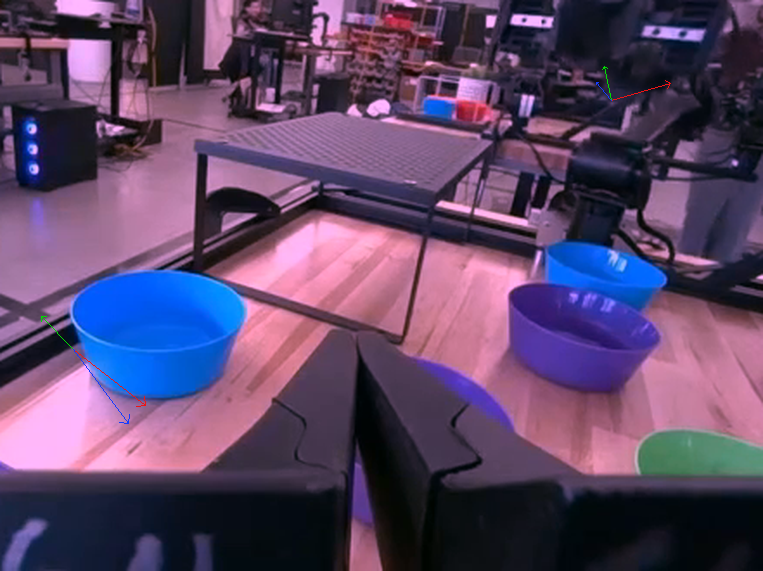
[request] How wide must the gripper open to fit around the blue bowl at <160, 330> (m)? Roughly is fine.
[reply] 0.10 m
